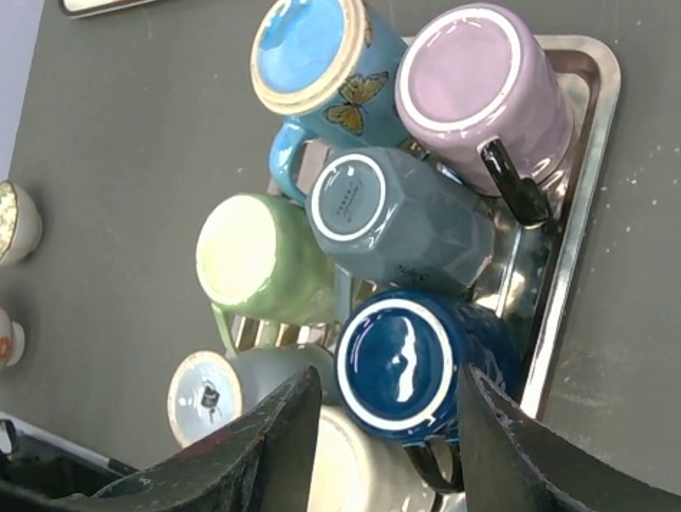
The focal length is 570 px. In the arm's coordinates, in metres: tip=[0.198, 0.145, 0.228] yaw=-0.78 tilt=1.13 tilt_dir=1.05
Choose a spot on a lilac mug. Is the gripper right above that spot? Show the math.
Lilac mug: pixel (512, 107)
Going straight down, the gripper lands at: (570, 397)
Gap right in the picture ≈ -0.002 m
Gap up in the picture ≈ 0.146 m
Picture right, in the arm's axes = (cos(yaw), sin(yaw)) = (cos(-0.78), sin(-0.78)) = (0.711, -0.703)
Picture up, in the arm's axes = (-sin(yaw), cos(yaw)) = (0.703, 0.711)
Move = gap right × picture right + gap up × picture up = -0.002 × (0.711, -0.703) + 0.146 × (0.703, 0.711) = (0.101, 0.105) m
New position = tip + move = (0.198, 0.145) + (0.101, 0.105) = (0.299, 0.250) m
Length of the move = √(0.101² + 0.105²) = 0.146 m
Lined up (within 0.02 m)? 0.146 ≥ 0.02, so no
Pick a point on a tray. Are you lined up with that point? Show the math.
Tray: pixel (525, 284)
Going straight down, the gripper lands at: (570, 397)
Gap right in the picture ≈ -0.024 m
Gap up in the picture ≈ 0.071 m
Picture right, in the arm's axes = (cos(yaw), sin(yaw)) = (cos(-0.78), sin(-0.78)) = (0.711, -0.703)
Picture up, in the arm's axes = (-sin(yaw), cos(yaw)) = (0.703, 0.711)
Move = gap right × picture right + gap up × picture up = -0.024 × (0.711, -0.703) + 0.071 × (0.703, 0.711) = (0.033, 0.067) m
New position = tip + move = (0.198, 0.145) + (0.033, 0.067) = (0.231, 0.212) m
Length of the move = √(0.033² + 0.067²) = 0.075 m
Lined up (within 0.02 m)? 0.075 ≥ 0.02, so no
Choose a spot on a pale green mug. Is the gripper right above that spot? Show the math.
Pale green mug: pixel (263, 268)
Going straight down, the gripper lands at: (570, 397)
Gap right in the picture ≈ -0.163 m
Gap up in the picture ≈ 0.078 m
Picture right, in the arm's axes = (cos(yaw), sin(yaw)) = (cos(-0.78), sin(-0.78)) = (0.711, -0.703)
Picture up, in the arm's axes = (-sin(yaw), cos(yaw)) = (0.703, 0.711)
Move = gap right × picture right + gap up × picture up = -0.163 × (0.711, -0.703) + 0.078 × (0.703, 0.711) = (-0.061, 0.170) m
New position = tip + move = (0.198, 0.145) + (-0.061, 0.170) = (0.137, 0.315) m
Length of the move = √((-0.061)² + 0.170²) = 0.181 m
Lined up (within 0.02 m)? 0.181 ≥ 0.02, so no
